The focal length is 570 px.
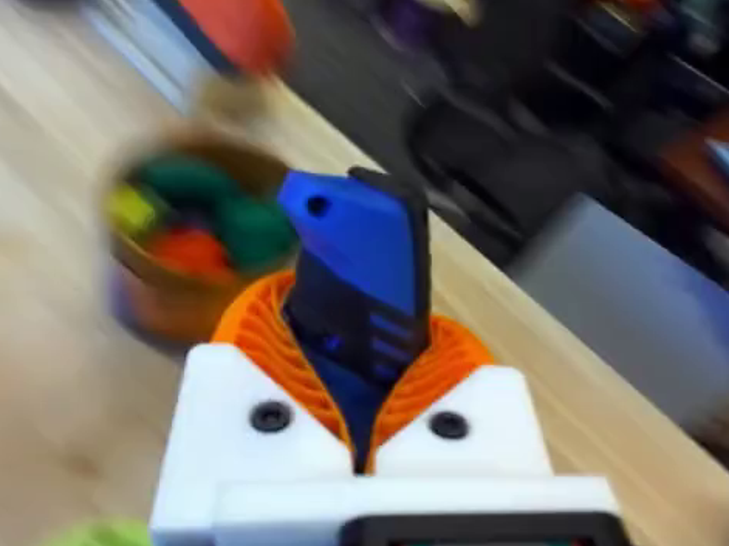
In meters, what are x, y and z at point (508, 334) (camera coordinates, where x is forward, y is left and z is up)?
(0.532, -0.134, -0.058)

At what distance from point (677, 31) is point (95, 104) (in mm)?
3145

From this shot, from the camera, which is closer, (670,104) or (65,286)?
(65,286)

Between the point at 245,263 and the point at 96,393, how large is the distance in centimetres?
12.1

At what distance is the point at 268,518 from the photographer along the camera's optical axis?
0.353 feet

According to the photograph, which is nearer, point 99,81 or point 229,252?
point 229,252

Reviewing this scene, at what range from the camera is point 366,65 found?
102.95 inches

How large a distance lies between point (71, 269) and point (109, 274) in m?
0.024

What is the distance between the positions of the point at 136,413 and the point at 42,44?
410 millimetres

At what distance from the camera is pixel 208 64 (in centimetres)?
53.6

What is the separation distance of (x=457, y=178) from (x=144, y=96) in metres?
1.082

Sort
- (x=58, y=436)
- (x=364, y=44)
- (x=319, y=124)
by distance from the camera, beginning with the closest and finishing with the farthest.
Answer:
(x=58, y=436) < (x=319, y=124) < (x=364, y=44)

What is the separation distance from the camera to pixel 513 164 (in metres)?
1.491

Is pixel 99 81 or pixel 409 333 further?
pixel 99 81

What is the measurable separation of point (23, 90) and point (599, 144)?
1.982m

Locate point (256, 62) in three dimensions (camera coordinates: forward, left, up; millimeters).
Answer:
(516, 100, 194)

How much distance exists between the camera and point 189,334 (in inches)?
14.65

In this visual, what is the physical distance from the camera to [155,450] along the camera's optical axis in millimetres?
340

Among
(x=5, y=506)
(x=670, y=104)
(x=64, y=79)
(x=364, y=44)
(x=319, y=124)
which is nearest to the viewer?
(x=5, y=506)

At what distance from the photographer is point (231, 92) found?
0.561m

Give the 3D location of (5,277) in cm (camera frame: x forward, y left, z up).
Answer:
(37.1, 23.9, -0.3)

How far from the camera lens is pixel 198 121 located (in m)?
0.555

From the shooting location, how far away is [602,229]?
138.6 centimetres
